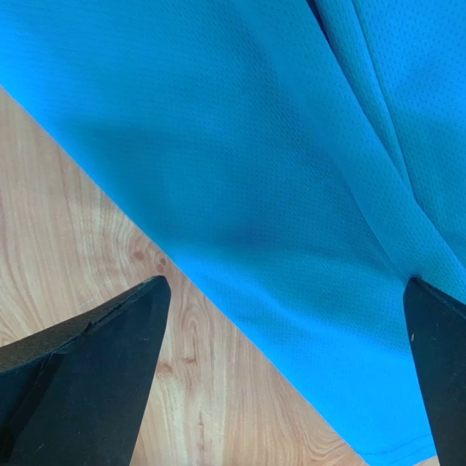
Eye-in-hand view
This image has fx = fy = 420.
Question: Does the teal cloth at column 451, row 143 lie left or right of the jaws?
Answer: Right.

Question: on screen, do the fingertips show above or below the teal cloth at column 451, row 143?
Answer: Below.

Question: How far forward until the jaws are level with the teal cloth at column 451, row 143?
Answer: About 0.8 inches.

